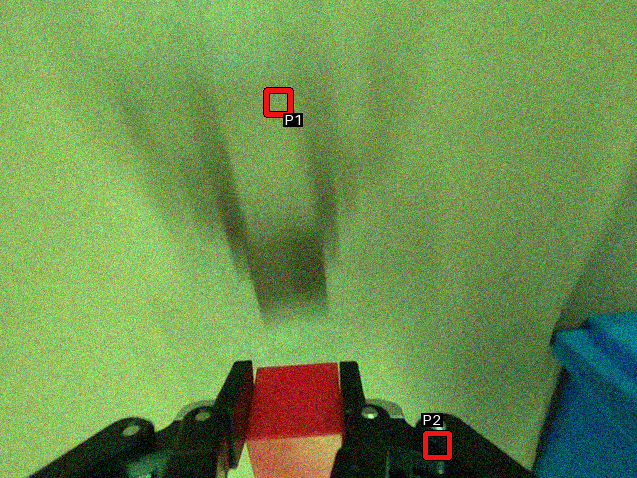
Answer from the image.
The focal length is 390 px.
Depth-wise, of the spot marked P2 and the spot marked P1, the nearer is the spot marked P2.
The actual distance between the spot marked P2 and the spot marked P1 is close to 13 centimeters.
